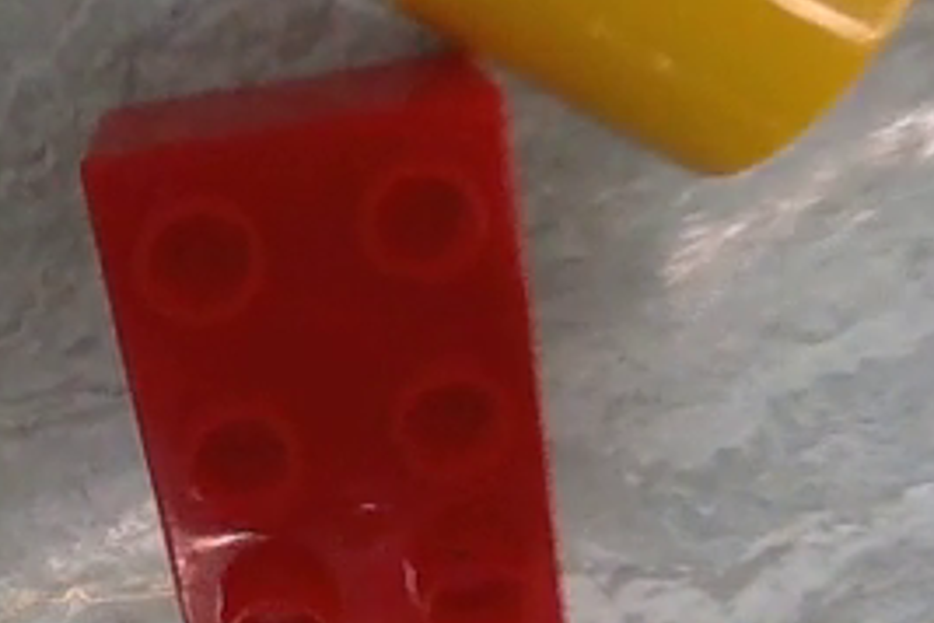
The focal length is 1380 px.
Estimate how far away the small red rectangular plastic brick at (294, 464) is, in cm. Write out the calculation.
True size ≈ 3.0 cm
Opposite edges: (157, 488), (540, 423)
Size in the image = √((540 − 157)² + (488 − 423)²) = 388 px
Distance = focal length × true size ÷ size in the image = 1380 × 3.0 ÷ 388 = 10.7 cm
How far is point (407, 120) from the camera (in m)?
0.099
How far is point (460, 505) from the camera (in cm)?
11.1
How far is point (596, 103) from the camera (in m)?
0.110
